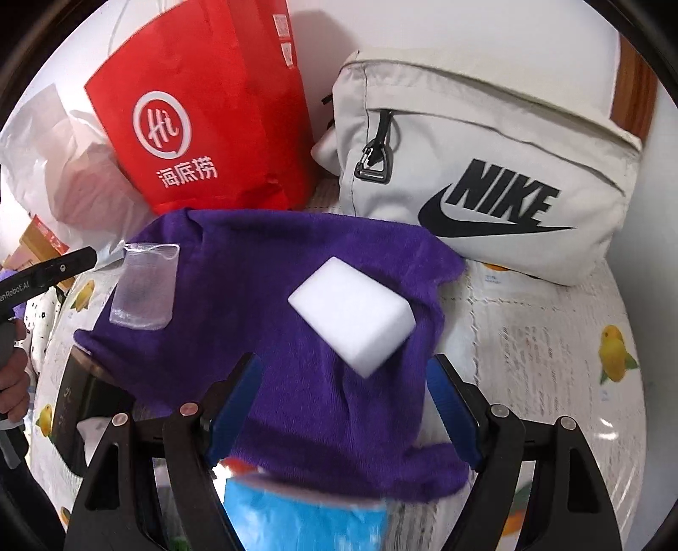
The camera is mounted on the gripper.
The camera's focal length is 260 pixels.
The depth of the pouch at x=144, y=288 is 0.232 m.
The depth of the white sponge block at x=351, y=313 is 0.159 m.
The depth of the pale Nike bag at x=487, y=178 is 0.164 m.
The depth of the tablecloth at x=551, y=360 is 0.166 m.
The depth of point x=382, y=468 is 0.116 m.
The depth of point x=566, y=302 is 0.193 m.
